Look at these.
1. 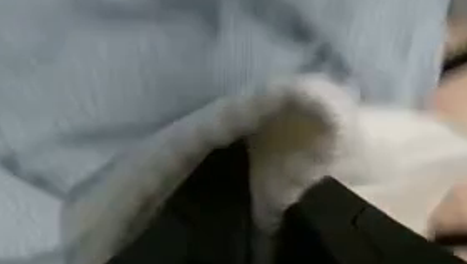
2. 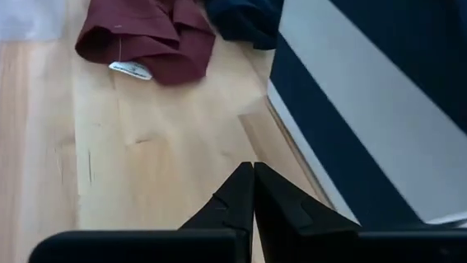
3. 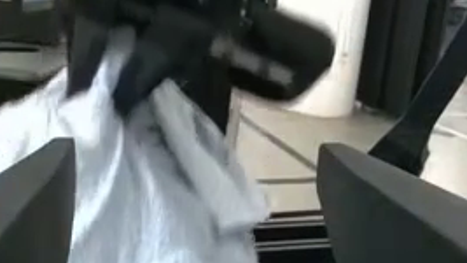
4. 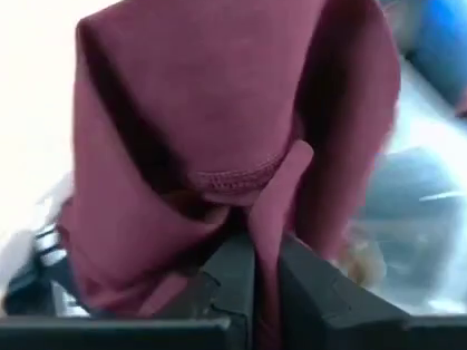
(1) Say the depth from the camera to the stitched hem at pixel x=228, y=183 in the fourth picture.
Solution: About 98 mm.
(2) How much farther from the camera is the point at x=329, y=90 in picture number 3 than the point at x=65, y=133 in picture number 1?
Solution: 3903 mm.
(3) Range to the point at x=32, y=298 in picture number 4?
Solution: About 221 mm.
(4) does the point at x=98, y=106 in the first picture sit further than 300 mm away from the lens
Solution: No.
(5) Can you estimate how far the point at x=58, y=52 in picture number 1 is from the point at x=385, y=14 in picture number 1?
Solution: About 119 mm.
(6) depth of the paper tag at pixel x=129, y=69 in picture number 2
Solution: About 332 mm.
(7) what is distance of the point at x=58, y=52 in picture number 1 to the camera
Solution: About 188 mm.
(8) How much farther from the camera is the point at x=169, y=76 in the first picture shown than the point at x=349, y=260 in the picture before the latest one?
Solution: 88 mm.
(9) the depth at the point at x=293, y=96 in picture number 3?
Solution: About 294 mm.
